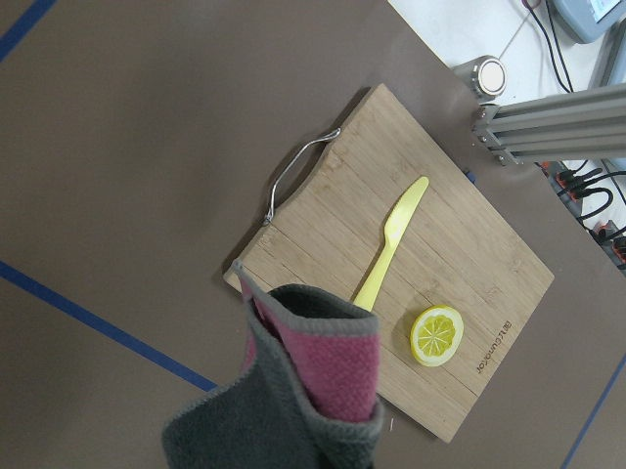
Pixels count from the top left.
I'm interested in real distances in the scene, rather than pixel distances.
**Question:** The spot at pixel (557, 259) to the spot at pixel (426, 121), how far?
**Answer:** 10.3 in

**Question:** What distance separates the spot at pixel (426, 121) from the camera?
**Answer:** 18.7 in

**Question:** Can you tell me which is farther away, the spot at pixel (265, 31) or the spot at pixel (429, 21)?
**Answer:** the spot at pixel (429, 21)

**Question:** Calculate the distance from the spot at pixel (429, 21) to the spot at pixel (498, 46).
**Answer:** 4.6 in

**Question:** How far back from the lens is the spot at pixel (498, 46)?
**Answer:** 24.7 in

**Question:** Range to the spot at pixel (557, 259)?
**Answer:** 22.6 in

